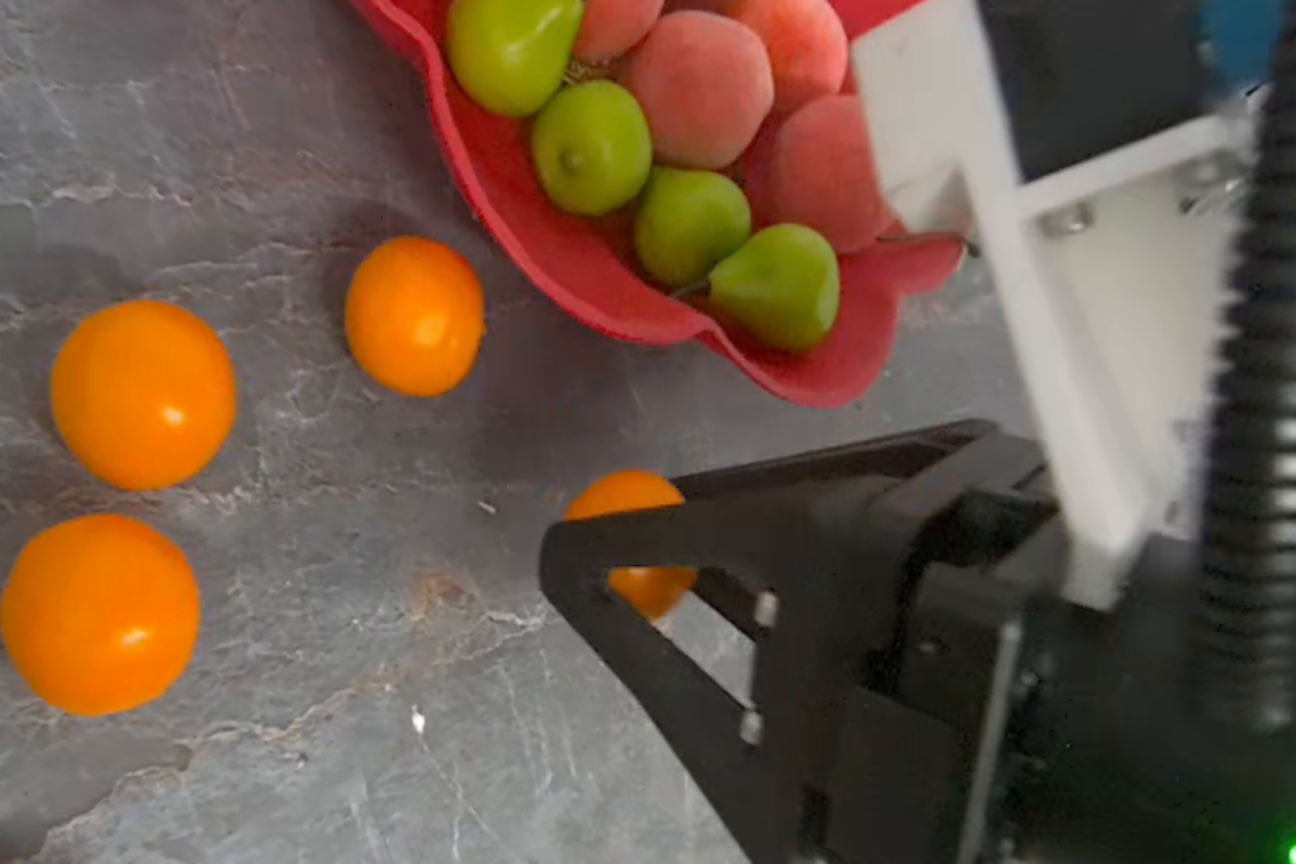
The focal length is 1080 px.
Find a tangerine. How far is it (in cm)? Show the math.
Position in the image: (146, 391)
Edges: (51, 409), (235, 383)
Size in pixels = sqrt((235 - 51)^2 + (409 - 383)^2) = 186 px
Actual size ≈ 3.2 cm
Depth = focal length * actual size / size in pixels = 1080 * 3.2 / 186 = 18.6 cm
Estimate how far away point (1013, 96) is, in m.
0.157
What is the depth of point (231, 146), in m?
0.239
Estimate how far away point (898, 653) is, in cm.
16.5
